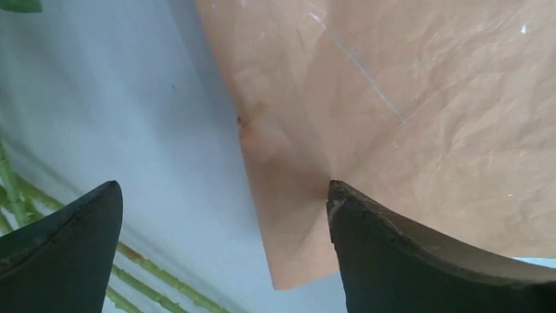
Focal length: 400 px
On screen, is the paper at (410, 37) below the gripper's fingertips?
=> no
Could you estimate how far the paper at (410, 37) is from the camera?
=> ~125 mm
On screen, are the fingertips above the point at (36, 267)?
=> yes
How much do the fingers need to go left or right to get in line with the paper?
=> right: 60 mm
